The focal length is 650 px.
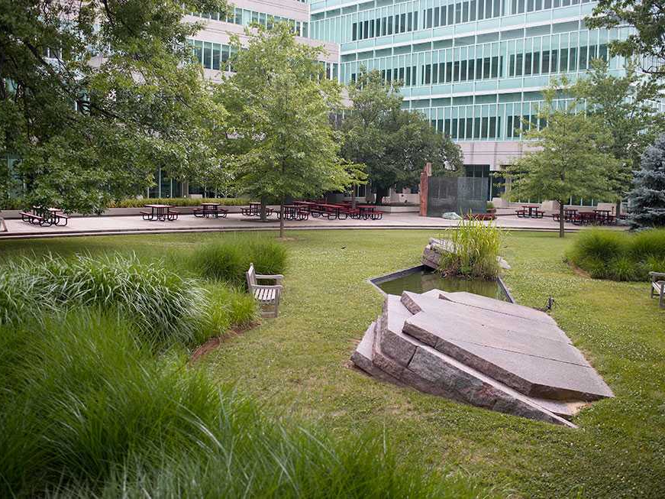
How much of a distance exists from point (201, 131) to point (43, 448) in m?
15.0

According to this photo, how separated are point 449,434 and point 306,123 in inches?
706

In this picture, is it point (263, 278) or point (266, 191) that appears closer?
point (263, 278)

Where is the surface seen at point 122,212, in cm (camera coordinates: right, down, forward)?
(-1109, -198, 3456)

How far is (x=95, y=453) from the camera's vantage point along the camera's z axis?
3464 mm

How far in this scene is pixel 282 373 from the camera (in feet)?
22.1

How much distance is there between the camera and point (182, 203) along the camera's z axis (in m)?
38.9

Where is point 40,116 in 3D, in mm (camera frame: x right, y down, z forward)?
(-6920, -3145, 15518)

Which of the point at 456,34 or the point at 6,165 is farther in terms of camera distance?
the point at 456,34

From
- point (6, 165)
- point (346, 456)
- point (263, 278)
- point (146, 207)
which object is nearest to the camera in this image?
point (346, 456)

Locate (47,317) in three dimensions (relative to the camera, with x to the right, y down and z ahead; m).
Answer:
(-2.49, 0.60, 5.74)

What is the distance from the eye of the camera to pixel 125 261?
8238 millimetres

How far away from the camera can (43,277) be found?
749 cm

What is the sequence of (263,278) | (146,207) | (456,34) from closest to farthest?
(263,278)
(146,207)
(456,34)

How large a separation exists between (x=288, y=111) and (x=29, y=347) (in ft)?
58.2

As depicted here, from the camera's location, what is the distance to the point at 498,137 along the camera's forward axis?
55.0 metres

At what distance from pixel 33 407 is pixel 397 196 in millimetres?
56796

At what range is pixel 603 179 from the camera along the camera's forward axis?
28.5m

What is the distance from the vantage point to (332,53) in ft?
201

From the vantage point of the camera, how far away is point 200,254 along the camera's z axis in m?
11.0

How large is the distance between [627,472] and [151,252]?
9279 millimetres

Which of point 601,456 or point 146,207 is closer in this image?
point 601,456

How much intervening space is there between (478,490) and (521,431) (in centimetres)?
207
